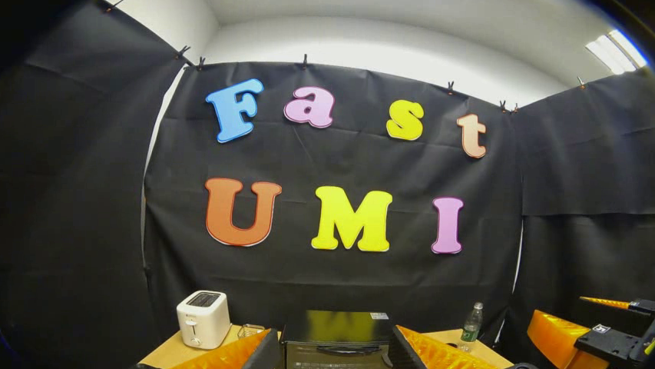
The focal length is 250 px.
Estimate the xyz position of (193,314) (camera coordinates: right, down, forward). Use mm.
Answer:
(-362, 361, 482)

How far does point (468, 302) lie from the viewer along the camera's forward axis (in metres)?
0.83

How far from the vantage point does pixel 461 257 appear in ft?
2.93

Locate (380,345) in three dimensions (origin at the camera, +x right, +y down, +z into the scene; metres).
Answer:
(0.102, 0.354, 0.376)

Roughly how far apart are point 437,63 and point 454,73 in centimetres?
11.5

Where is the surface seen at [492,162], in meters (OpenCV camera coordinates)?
(0.786, -0.157, 0.994)

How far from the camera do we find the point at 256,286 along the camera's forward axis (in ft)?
2.67

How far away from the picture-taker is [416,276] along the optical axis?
88.2 centimetres

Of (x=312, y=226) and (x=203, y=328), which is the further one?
(x=312, y=226)

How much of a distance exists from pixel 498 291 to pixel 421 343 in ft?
3.73

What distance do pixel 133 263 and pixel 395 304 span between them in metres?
1.04

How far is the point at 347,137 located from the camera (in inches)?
40.43

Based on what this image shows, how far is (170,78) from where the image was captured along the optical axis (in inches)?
33.55

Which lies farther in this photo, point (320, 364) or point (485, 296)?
point (485, 296)

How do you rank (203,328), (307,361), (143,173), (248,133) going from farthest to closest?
(248,133), (143,173), (203,328), (307,361)

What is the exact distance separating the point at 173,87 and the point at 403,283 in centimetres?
145.2

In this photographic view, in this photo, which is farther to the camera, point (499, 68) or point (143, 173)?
point (499, 68)

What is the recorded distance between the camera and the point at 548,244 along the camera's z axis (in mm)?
723

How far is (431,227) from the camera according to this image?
937 mm

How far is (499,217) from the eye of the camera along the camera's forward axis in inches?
36.67

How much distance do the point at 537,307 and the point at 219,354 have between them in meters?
1.20

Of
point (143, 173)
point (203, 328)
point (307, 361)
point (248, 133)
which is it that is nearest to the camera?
point (307, 361)

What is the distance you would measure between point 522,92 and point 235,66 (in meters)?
1.67
